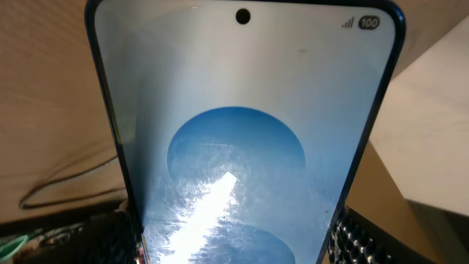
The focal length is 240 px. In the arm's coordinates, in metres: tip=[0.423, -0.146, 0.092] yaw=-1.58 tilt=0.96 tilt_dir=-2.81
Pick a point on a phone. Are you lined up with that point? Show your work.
Phone: pixel (245, 81)
Going straight down, the gripper lands at: (233, 216)
Gap right in the picture ≈ 0.020 m
Gap up in the picture ≈ 0.043 m
Picture right, in the arm's axes = (cos(yaw), sin(yaw)) = (cos(-1.58), sin(-1.58)) = (-0.009, -1.000)
Picture up, in the arm's axes = (-sin(yaw), cos(yaw)) = (1.000, -0.009)
Move = gap right * picture right + gap up * picture up = 0.020 * (-0.009, -1.000) + 0.043 * (1.000, -0.009) = (0.043, -0.020) m
Goal = tip + move = (0.423, -0.146) + (0.043, -0.020) = (0.466, -0.166) m
Distance to move = sqrt(0.043^2 + (-0.020)^2) = 0.047 m
Lined up (within 0.02 m)? 0.047 >= 0.02, so no
